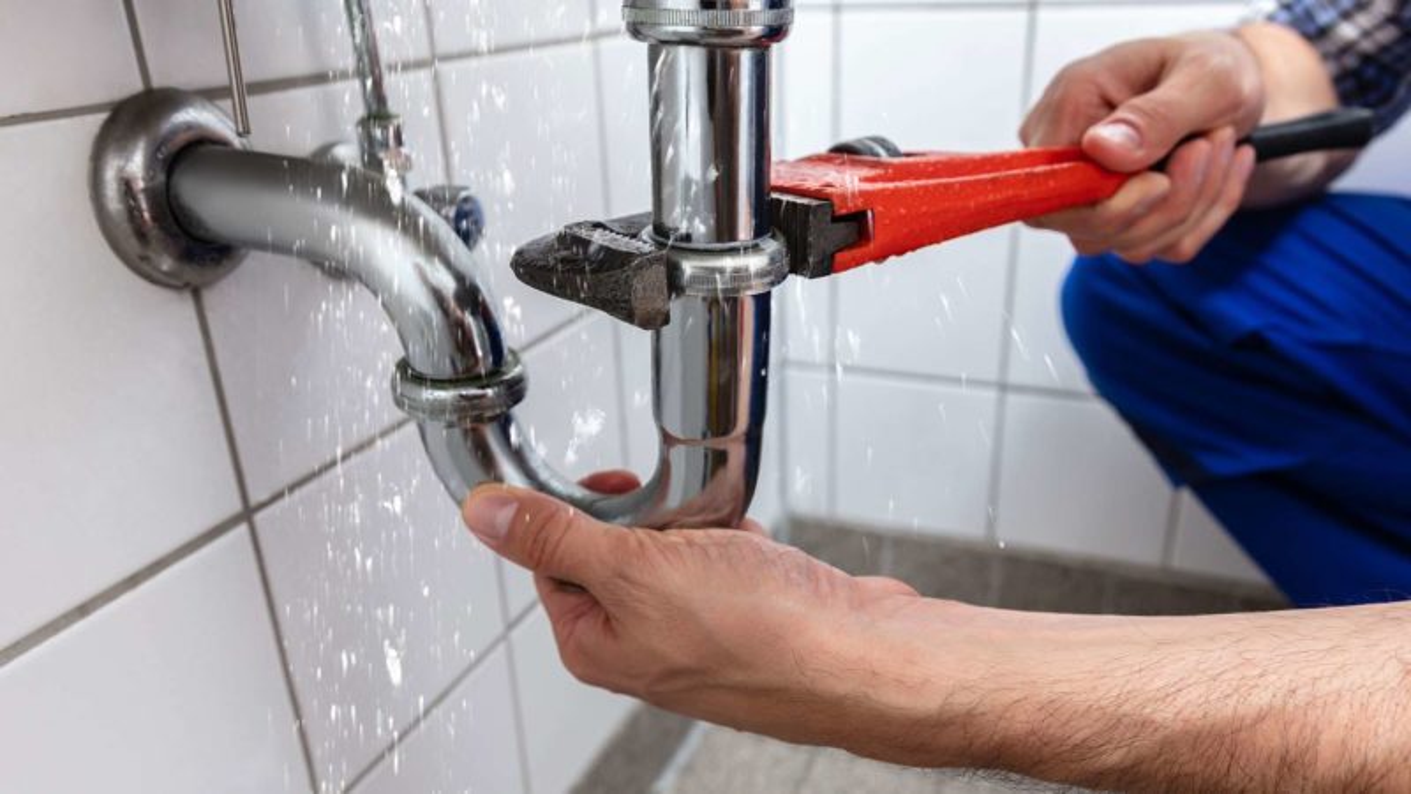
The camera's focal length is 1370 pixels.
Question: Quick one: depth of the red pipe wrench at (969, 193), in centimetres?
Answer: 44.2 centimetres

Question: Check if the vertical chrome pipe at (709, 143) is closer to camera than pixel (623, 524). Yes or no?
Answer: Yes

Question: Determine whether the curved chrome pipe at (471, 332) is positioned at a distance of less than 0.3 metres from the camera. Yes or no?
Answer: No

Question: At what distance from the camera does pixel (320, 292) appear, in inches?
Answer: 17.7 inches

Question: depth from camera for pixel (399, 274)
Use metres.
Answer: 0.383 metres

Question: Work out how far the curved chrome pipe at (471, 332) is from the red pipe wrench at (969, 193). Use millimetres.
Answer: 167 millimetres

